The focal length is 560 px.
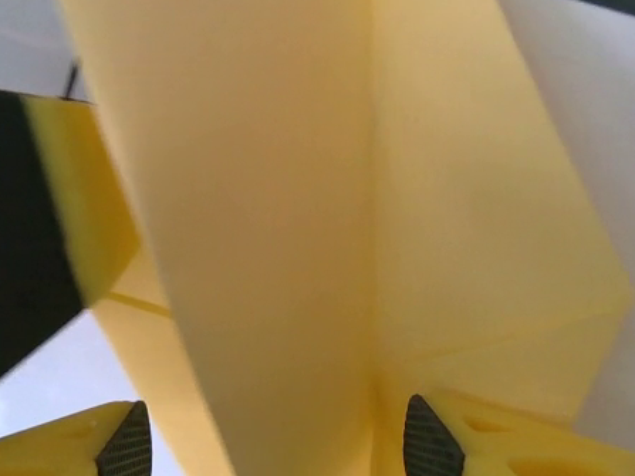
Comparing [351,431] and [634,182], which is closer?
[634,182]

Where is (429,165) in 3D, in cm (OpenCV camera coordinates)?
(2.1, -1.4, 10.9)

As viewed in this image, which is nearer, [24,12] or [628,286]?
[628,286]

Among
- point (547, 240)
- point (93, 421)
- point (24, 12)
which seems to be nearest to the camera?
point (93, 421)

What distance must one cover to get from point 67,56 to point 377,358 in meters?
0.131

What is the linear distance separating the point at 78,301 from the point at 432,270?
0.065 meters

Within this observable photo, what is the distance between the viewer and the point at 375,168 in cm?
11.4

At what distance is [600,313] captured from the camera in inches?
3.89

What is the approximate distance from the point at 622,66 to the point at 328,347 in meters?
0.071

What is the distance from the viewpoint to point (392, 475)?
11.9 centimetres

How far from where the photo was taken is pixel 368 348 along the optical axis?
11.8 centimetres

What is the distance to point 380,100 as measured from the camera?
0.366ft

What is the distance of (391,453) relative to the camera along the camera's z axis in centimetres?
11.9

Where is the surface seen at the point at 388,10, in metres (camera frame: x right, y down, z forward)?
(0.014, -0.044, 0.109)

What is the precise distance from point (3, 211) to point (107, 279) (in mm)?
21

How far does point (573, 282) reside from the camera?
0.100m

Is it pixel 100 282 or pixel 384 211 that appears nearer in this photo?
pixel 100 282

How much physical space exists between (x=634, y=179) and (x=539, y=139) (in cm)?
1.6

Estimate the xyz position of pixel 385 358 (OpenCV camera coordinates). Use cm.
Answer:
(1.4, 2.5, 11.7)

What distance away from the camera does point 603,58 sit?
97 mm

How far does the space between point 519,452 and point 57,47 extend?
0.555 ft

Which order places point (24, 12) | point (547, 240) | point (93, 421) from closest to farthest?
1. point (93, 421)
2. point (547, 240)
3. point (24, 12)

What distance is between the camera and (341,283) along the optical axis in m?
0.113
